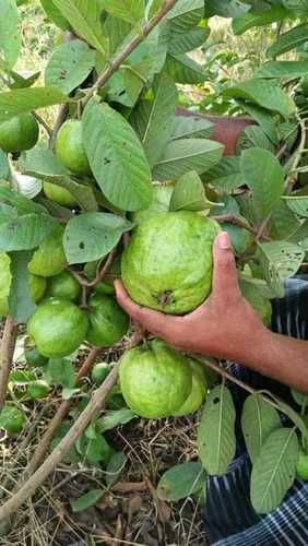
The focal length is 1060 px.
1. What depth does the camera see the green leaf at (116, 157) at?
That's 0.952 metres.
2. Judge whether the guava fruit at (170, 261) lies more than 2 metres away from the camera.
nope
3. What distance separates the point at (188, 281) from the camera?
Around 1.032 metres.
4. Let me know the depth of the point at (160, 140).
Somewhere near 1.057 metres.
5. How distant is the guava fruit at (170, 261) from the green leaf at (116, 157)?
Around 0.123 metres.
